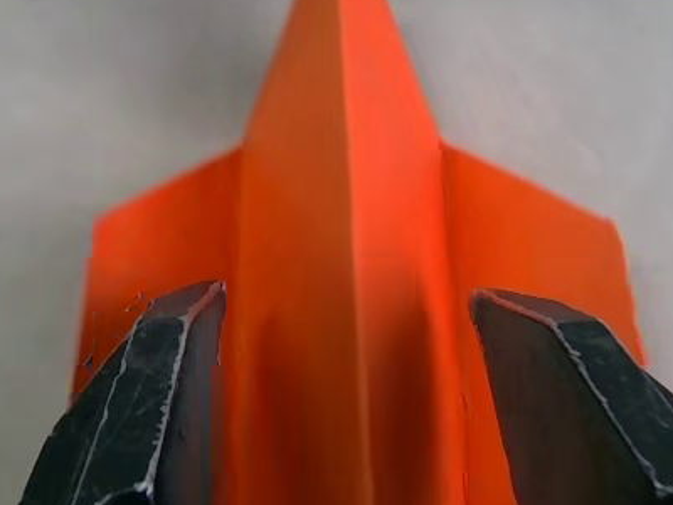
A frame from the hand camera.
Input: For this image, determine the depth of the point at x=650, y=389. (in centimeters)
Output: 7.0 cm.
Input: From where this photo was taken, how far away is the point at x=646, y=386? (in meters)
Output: 0.070 m.
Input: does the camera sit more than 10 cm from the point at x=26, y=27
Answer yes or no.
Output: Yes.
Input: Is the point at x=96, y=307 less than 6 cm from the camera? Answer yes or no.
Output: No.
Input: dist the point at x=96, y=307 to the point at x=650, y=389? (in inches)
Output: 3.6 in.
